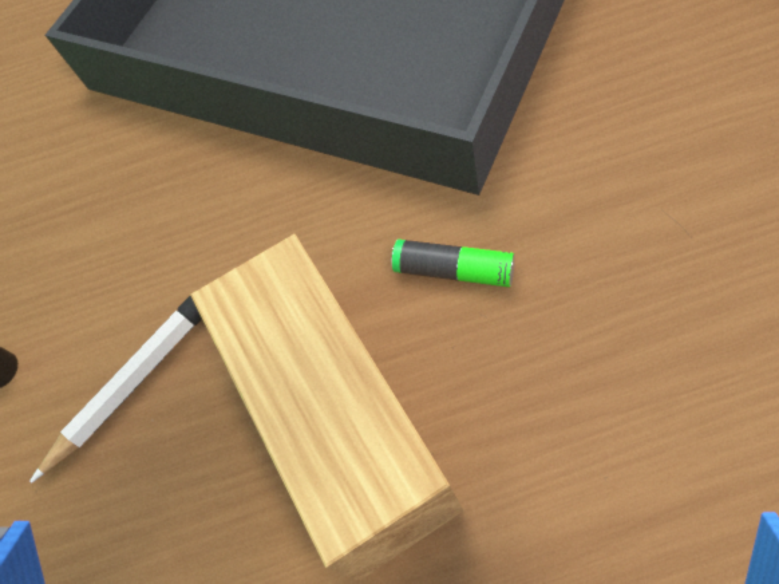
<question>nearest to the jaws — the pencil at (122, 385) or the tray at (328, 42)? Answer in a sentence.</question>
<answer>It's the pencil that's closer.</answer>
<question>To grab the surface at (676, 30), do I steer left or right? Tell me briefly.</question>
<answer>Right, I think.</answer>
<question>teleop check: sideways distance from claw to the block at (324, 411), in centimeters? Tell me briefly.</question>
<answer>Around 2.6 cm to the left.</answer>
